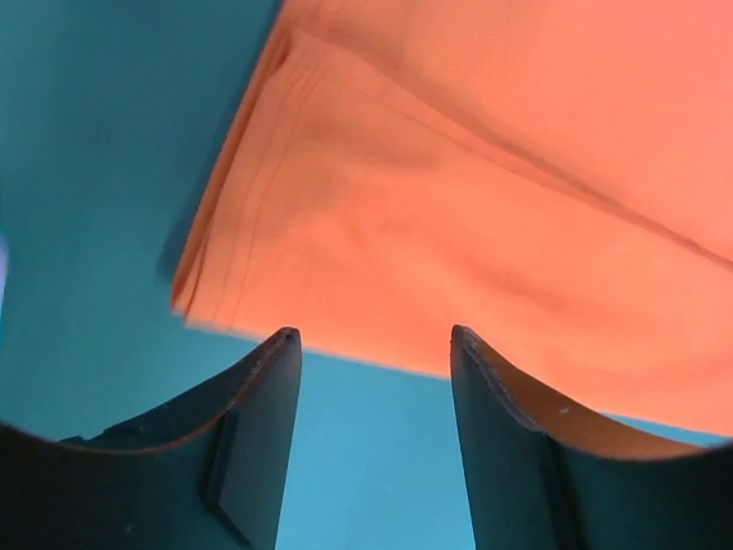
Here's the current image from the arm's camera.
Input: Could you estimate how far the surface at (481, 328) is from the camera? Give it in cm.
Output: 25.2 centimeters
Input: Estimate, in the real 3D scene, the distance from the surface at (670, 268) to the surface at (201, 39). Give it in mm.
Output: 261 millimeters
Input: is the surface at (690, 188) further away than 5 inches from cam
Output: yes
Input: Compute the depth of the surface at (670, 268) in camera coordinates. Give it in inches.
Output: 10.7 inches
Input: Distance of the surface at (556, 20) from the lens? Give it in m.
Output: 0.187 meters
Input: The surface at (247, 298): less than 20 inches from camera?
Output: yes
